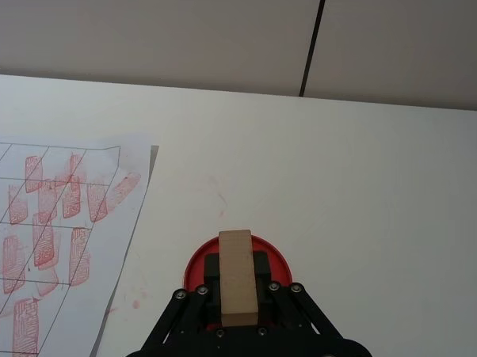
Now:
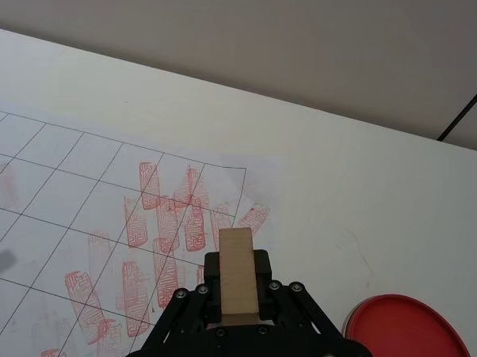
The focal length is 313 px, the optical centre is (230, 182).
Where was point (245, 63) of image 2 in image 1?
[124, 64]
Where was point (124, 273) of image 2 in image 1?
[5, 245]
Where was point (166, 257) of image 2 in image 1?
[44, 227]
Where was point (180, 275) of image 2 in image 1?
[56, 239]
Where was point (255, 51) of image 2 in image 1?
[129, 51]
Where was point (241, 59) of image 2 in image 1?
[120, 62]
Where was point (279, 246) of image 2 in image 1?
[148, 202]
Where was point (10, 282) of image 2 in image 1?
out of view
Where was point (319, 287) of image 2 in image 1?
[183, 229]
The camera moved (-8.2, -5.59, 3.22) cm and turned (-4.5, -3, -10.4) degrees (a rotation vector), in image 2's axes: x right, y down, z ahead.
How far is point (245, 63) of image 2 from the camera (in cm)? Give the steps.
In image 1: (124, 64)
Lens distortion: small
Without the rotation = (124, 64) rotated by (4.5, 3, 10.4) degrees = (164, 21)
Shift in x = 164 − 245 = -81 px
Pixels from centre = 164 − 230 = -66 px
Depth = (focal length × move right − pixels from centre × move ahead) / shift = (313 × (-8.2) − (-66) × 3.22) / (-81) = (-2566.6 − (-212.52)) / (-81) = -2354.08 / (-81) = 29.1 cm
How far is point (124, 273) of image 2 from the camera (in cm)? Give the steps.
In image 1: (5, 245)
Lens distortion: small
Without the rotation = (5, 245) rotated by (4.5, 3, 10.4) degrees = (25, 180)
Shift in x = 25 − 124 = -99 px
Pixels from centre = 25 − 230 = -205 px
Depth = (focal length × move right − pixels from centre × move ahead) / shift = (313 × (-8.2) − (-205) × 3.22) / (-99) = (-2566.6 − (-660.1)) / (-99) = -1906.5 / (-99) = 19.3 cm
